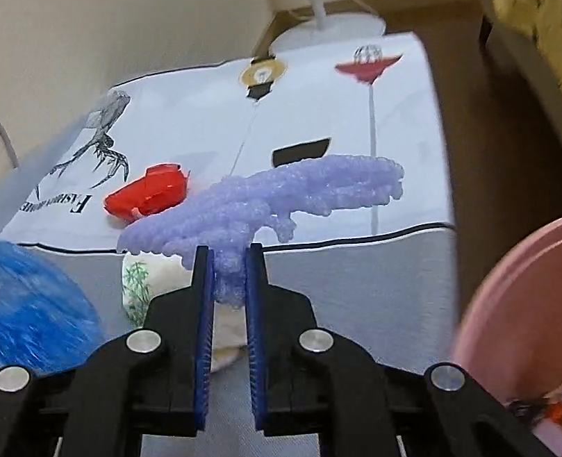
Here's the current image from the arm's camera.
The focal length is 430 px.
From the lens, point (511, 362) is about 0.310 m away.
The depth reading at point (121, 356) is 0.075 m.
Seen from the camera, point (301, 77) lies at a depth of 0.473 m.
